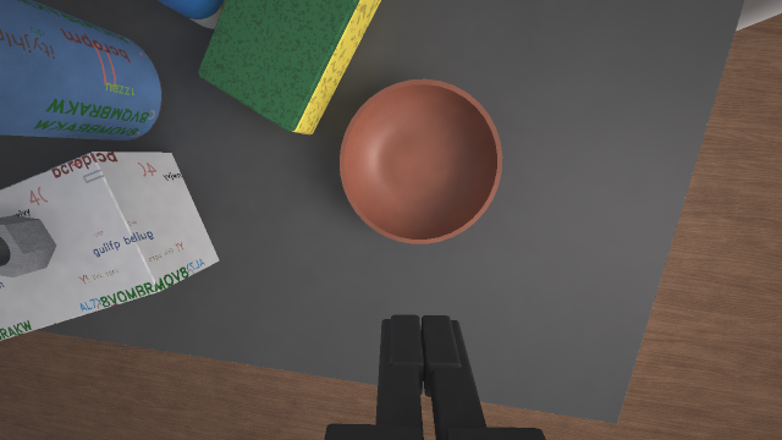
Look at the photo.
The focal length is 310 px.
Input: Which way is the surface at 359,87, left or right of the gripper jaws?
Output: The surface at 359,87? left.
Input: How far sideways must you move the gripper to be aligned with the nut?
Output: I'd say 225mm left.
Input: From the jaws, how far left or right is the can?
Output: About 185mm left, I think.
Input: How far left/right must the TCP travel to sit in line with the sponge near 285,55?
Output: That's 73mm left.
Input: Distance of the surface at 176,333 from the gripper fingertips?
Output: My estimate: 261mm.
